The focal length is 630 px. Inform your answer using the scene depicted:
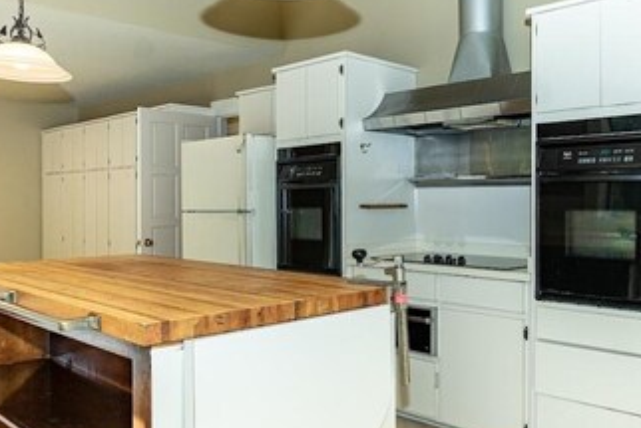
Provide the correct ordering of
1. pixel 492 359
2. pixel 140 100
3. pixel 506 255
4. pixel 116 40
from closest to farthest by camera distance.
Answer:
1. pixel 492 359
2. pixel 506 255
3. pixel 116 40
4. pixel 140 100

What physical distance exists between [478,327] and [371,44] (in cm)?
262

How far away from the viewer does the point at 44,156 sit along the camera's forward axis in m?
8.80

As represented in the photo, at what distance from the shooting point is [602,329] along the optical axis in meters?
2.71

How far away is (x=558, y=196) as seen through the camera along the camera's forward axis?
2.89 metres

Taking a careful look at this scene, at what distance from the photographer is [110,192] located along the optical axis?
7283 mm

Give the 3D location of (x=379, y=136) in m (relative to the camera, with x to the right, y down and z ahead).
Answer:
(0.41, -0.51, 4.22)

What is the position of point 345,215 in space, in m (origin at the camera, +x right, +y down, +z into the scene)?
(0.18, 0.02, 4.06)

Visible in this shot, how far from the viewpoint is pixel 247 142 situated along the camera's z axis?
4726 millimetres

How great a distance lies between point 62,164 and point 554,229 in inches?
271

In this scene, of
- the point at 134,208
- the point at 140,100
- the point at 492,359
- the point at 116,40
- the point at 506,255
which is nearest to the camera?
the point at 492,359

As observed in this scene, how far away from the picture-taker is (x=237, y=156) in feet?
15.9

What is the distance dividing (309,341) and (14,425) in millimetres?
1233

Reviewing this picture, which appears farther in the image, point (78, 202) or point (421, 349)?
point (78, 202)

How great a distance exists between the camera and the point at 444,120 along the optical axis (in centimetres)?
360

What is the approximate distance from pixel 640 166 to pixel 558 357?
99cm

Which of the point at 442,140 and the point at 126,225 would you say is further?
the point at 126,225

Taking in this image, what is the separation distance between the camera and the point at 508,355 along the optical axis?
124 inches

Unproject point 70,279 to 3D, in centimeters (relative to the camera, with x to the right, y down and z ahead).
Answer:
(-89, 25, 247)

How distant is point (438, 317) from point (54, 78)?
2465 mm

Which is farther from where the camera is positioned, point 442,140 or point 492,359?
point 442,140

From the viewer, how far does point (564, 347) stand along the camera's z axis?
2.87 metres

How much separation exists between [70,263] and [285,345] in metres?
1.69
